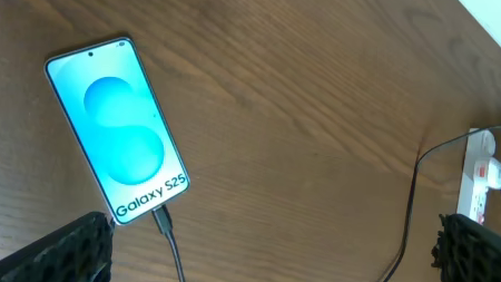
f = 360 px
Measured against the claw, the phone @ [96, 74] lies left.
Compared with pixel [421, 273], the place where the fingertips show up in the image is higher.
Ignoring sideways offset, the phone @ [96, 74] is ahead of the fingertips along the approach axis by 20.0 cm.
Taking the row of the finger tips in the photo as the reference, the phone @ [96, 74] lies above it.
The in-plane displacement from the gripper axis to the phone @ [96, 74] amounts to 14.2 cm left and 3.2 cm down.
